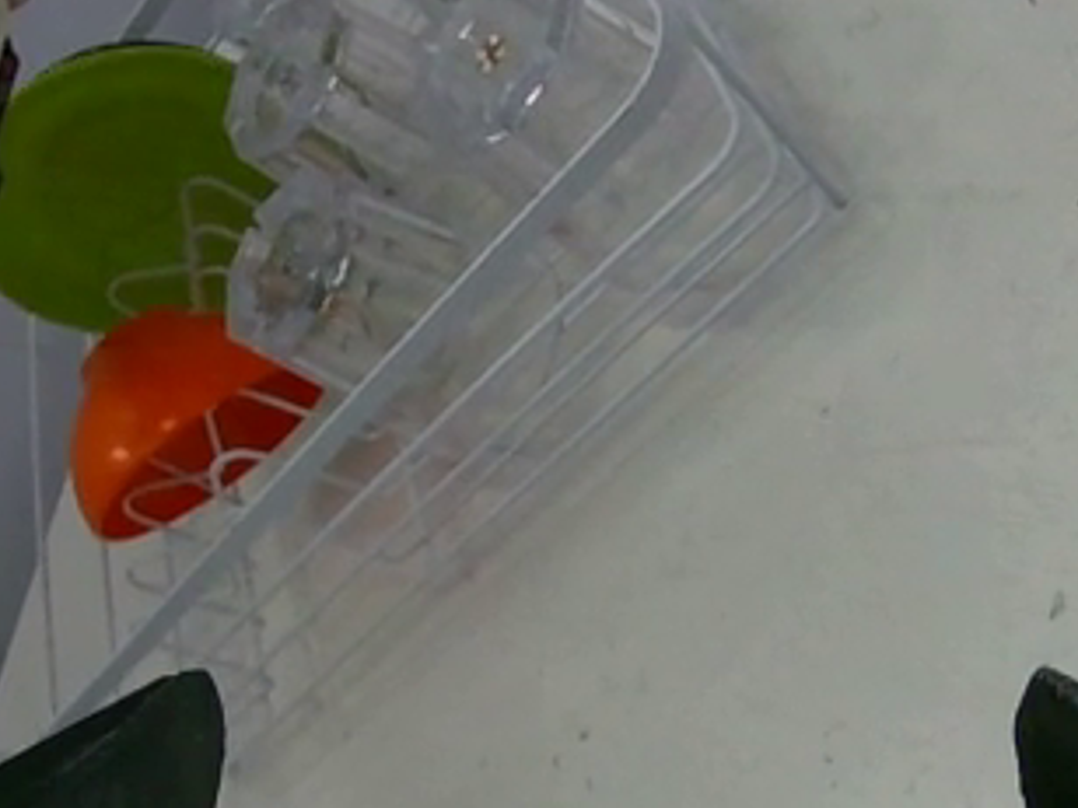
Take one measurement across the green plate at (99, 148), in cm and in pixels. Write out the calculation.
Actual size ≈ 9.4 cm
Opposite edges: (38, 79), (177, 267)
Apparent size = sqrt((177 - 38)^2 + (267 - 79)^2) = 234 px
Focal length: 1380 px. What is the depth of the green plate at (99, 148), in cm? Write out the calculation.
Distance from the camera = focal length * actual size / apparent size = 1380 * 9.4 / 234 = 55.4 cm
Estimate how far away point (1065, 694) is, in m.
0.133
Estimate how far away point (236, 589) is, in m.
0.627
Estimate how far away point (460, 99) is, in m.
0.405
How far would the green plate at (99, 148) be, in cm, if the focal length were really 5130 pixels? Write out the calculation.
Distance from the camera = focal length * actual size / apparent size = 5130 * 9.4 / 234 = 206.1 cm
